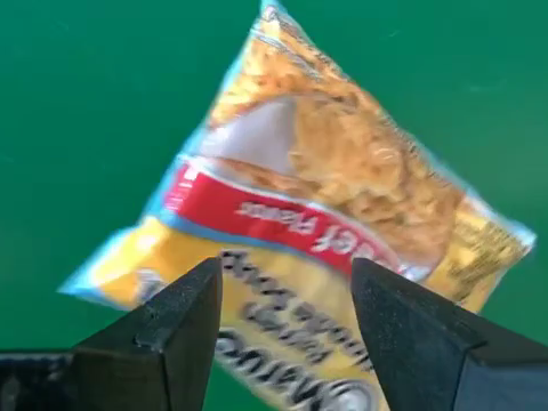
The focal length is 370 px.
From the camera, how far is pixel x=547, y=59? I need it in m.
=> approx. 0.167 m
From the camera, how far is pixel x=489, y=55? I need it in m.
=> approx. 0.162 m
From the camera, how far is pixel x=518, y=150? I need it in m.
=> approx. 0.170 m
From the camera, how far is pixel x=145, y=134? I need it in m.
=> approx. 0.141 m
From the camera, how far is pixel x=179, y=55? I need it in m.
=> approx. 0.140 m
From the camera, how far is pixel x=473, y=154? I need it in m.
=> approx. 0.167 m
